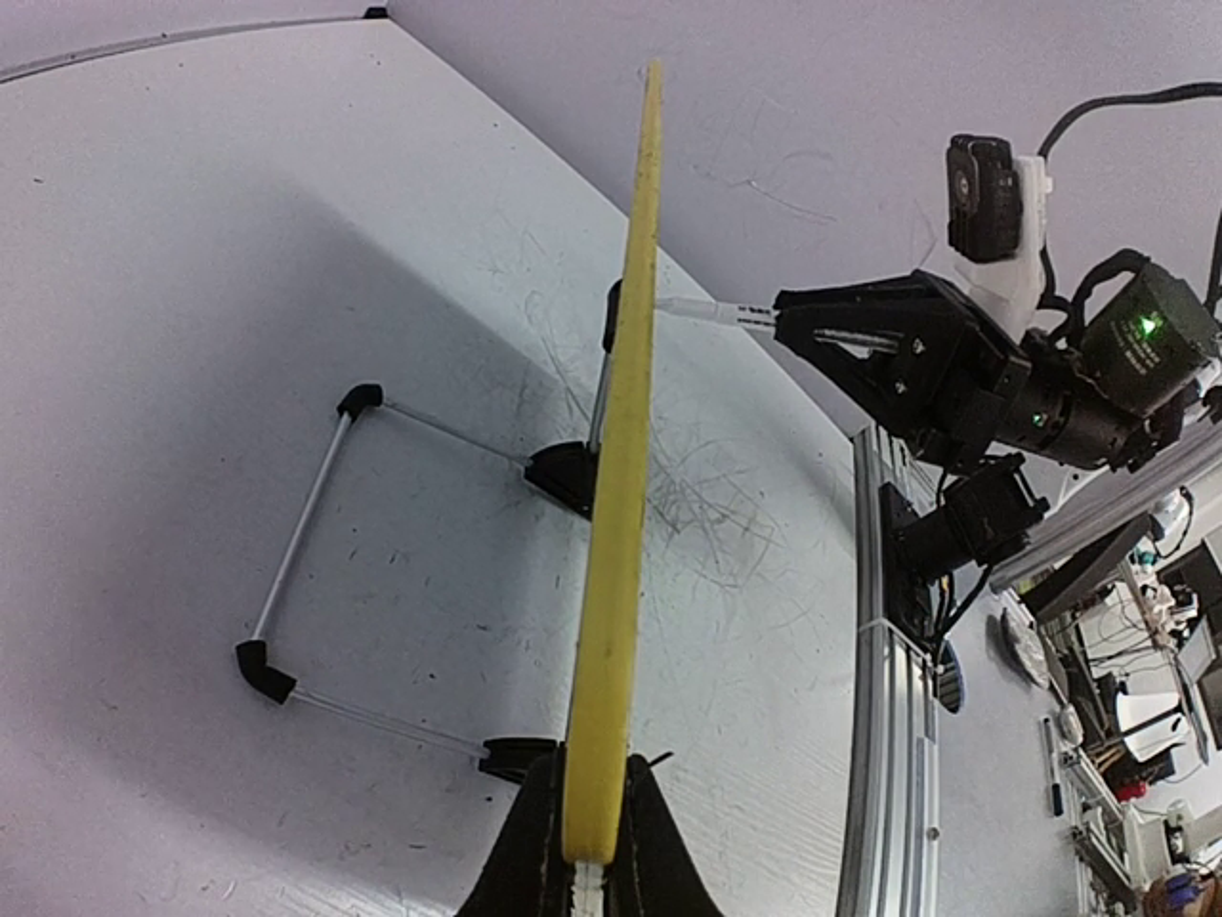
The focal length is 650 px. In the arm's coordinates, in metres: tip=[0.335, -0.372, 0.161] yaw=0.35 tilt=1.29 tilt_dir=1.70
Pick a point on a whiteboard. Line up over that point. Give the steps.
Whiteboard: at (736, 488)
Spot straight below the gripper: (325, 847)
Offset right in the picture ≈ 0.241 m
Offset up in the picture ≈ 0.286 m
Picture right, in the arm's axes = (cos(yaw), sin(yaw)) = (cos(0.35), sin(0.35)) = (0.939, 0.343)
Picture up, in the arm's axes = (-sin(yaw), cos(yaw)) = (-0.343, 0.939)
Move = offset right × picture right + offset up × picture up = 0.241 × (0.939, 0.343) + 0.286 × (-0.343, 0.939) = (0.128, 0.351) m
Goal = tip + move = (0.335, -0.372) + (0.128, 0.351) = (0.463, -0.021) m
Distance to move = √(0.128² + 0.351²) = 0.374 m
Lined up before moving (within 0.02 m)? 0.374 ≥ 0.02, so no
